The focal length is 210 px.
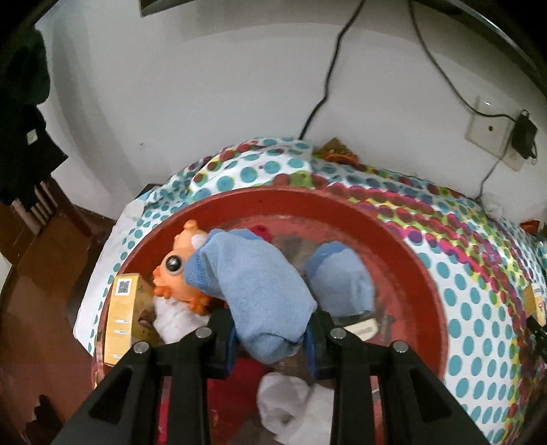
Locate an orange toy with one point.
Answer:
(181, 270)

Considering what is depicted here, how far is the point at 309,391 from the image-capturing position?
0.385 feet

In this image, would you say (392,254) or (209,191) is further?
(209,191)

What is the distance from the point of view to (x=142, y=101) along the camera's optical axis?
360mm

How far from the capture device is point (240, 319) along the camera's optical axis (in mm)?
90

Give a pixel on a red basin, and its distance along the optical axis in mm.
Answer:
(405,279), 183 mm

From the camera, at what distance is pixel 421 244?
0.736 ft

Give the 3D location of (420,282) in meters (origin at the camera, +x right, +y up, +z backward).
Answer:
(0.148, -0.045, -0.164)

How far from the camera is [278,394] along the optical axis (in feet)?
0.369

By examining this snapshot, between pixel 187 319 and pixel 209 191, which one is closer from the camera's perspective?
pixel 187 319

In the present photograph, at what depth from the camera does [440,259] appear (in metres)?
0.209

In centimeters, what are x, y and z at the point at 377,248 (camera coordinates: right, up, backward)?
(12.0, -1.3, -21.2)

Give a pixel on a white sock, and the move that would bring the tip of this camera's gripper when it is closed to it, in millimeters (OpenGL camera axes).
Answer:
(294, 407), offset (16, -74, 30)

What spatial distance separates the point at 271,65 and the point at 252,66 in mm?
35

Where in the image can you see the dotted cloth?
[479, 308]

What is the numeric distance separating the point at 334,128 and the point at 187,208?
26.8 cm

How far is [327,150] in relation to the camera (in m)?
0.332

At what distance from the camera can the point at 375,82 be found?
0.221m

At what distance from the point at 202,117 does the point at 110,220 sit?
1.104 meters

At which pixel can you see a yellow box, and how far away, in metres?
(123, 318), 0.135 metres

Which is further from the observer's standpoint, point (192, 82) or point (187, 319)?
point (192, 82)

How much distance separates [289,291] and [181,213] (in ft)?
0.578
